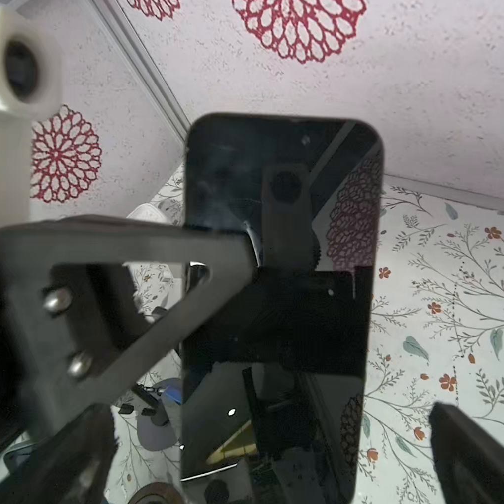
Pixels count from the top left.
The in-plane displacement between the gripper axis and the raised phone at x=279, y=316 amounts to 0.2cm right and 0.4cm up.
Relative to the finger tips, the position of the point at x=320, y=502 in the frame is lower.
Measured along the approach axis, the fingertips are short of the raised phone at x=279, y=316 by 4.0cm.
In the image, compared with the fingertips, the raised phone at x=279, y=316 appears higher.
